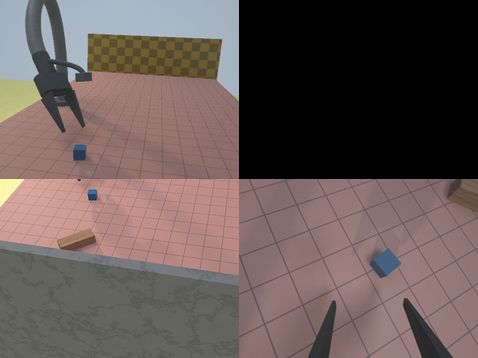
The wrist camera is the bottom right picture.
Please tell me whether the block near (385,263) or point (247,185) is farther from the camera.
point (247,185)
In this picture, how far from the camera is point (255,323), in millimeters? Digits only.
154
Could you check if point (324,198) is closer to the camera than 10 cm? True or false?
false
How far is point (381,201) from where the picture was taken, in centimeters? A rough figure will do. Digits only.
22
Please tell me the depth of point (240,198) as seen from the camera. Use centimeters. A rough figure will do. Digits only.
19
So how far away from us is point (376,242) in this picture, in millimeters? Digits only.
199
